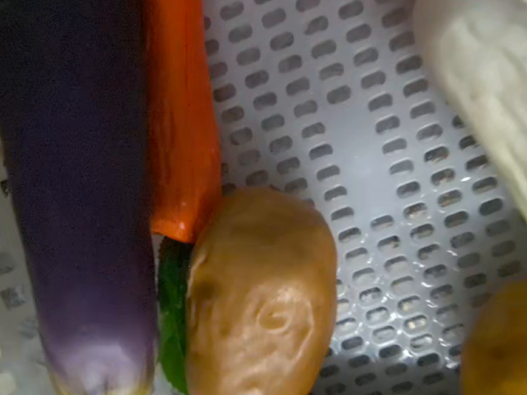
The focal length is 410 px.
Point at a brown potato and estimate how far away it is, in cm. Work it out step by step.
Position in the image: (257, 310)
Opposite edges: (185, 306), (335, 308)
Span in pixels = √((335 - 185)² + (308 - 306)²) = 150 px
Actual span ≈ 5.6 cm
Distance from the camera = focal length × actual span / span in pixels = 410 × 5.6 / 150 = 15.3 cm
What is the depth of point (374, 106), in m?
0.184
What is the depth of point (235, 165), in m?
0.192
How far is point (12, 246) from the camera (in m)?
0.138
